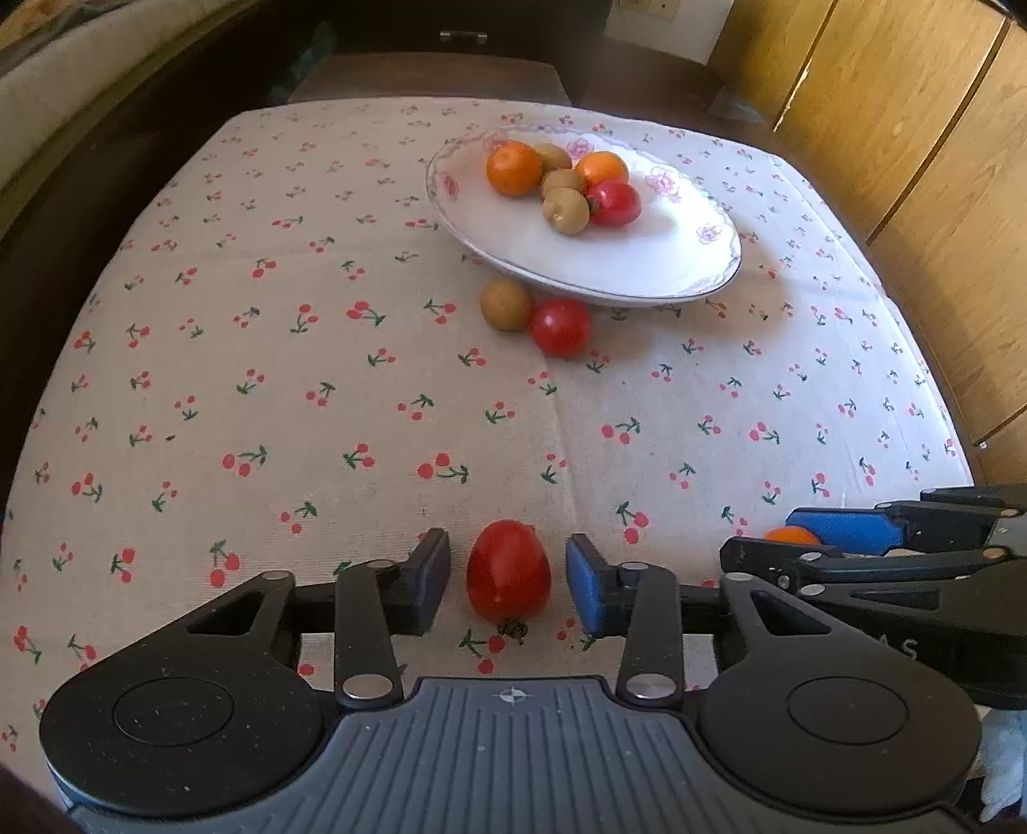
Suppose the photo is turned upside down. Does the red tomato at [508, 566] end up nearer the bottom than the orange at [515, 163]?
No
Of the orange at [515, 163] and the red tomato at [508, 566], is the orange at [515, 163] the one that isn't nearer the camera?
Yes
